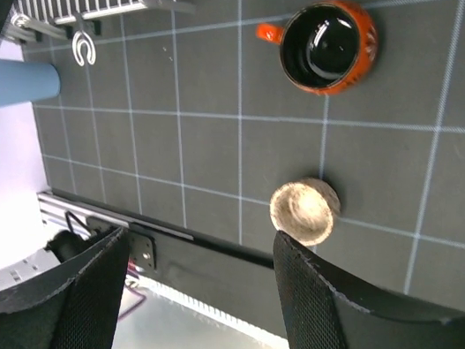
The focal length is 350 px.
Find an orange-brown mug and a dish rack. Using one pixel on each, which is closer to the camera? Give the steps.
Orange-brown mug: pixel (327, 42), depth ≈ 33.3 cm
Dish rack: pixel (48, 8), depth ≈ 54.5 cm
Compare the depths: 33.3 < 54.5
Answer: orange-brown mug
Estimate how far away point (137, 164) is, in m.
0.589
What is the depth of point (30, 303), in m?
0.071
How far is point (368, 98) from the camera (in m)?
0.340
